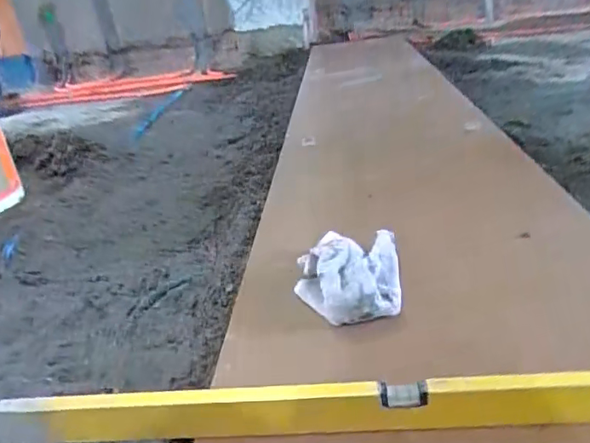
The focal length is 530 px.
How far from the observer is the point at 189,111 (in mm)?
2312

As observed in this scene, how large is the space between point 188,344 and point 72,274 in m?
0.439

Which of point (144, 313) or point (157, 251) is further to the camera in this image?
point (157, 251)

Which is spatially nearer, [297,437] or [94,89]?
[297,437]

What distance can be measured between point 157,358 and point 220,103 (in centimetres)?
166.1

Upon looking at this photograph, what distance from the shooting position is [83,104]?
8.186 ft

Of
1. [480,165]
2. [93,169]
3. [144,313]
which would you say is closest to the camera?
[144,313]

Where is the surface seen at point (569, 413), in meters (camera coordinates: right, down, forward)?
(0.272, 0.190, 0.522)

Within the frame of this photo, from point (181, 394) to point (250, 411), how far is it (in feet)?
0.248

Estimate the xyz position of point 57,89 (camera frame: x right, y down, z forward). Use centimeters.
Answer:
(-116.5, -64.5, 258.8)

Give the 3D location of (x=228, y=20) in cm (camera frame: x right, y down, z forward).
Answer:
(-33.3, -101.1, 264.8)

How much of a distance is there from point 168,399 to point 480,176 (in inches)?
45.76

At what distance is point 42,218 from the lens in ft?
4.563

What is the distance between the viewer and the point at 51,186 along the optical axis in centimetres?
174.6

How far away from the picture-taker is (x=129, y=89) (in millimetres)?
2548

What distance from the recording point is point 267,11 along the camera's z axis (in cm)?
261.2

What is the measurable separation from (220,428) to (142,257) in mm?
676

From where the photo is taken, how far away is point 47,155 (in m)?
1.774

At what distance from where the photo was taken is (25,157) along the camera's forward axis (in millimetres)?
1798

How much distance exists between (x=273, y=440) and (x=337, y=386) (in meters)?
0.093

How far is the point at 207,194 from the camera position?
1.422 m

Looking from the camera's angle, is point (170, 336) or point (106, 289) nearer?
point (170, 336)

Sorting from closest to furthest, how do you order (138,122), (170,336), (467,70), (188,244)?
(170,336)
(188,244)
(138,122)
(467,70)
